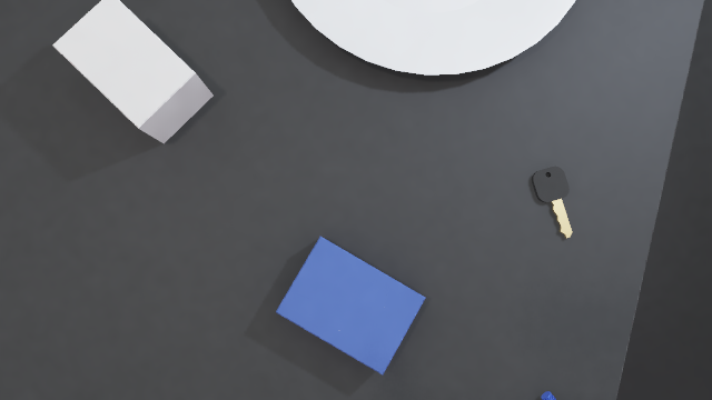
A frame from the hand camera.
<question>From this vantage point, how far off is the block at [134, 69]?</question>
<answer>318 millimeters</answer>
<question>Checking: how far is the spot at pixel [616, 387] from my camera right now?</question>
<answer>360 millimeters</answer>
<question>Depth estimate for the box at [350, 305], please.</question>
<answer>335 millimeters</answer>
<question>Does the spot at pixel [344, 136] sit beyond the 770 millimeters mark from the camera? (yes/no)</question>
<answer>No</answer>
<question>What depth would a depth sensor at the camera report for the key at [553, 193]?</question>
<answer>368 millimeters</answer>
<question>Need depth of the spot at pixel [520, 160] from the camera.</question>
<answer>373 millimeters</answer>
